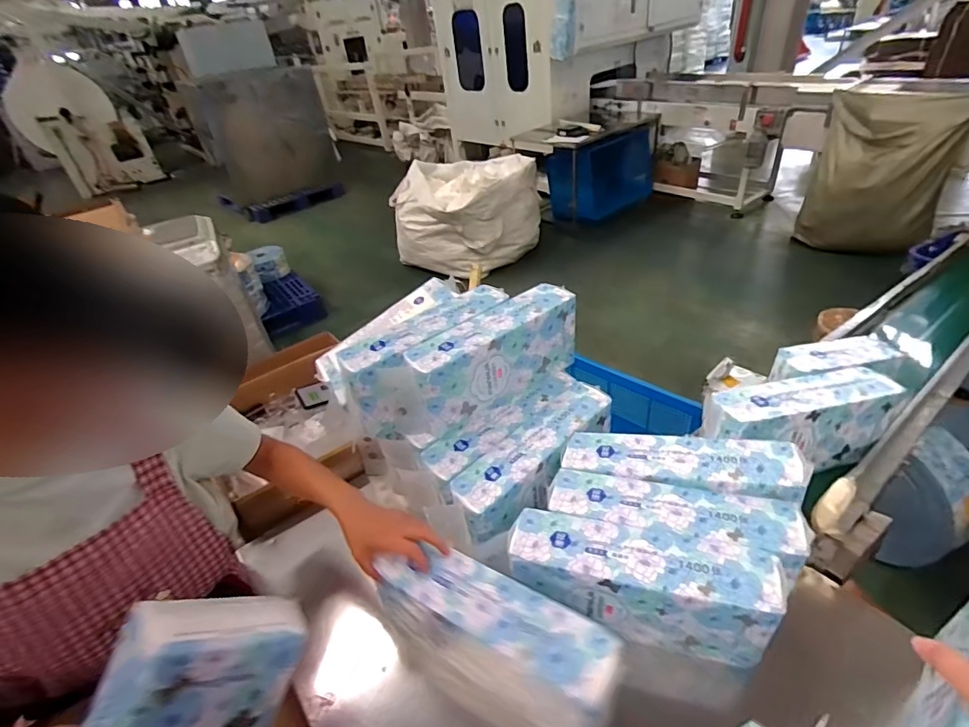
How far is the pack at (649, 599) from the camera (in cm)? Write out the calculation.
Edges: (508, 548), (782, 617)
Real size ≈ 40.7 cm
Apparent size = √((782 - 508)² + (617 - 548)²) = 283 px
Focal length ≈ 470 px
Depth = focal length · real size / apparent size = 470 · 40.7 / 283 = 67.6 cm
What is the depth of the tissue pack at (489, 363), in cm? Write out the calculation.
Edges: (401, 419), (575, 328)
Real size ≈ 37.9 cm
Apparent size = √((575 - 401)² + (419 - 328)²) = 196 px
Depth = focal length · real size / apparent size = 470 · 37.9 / 196 = 90.9 cm
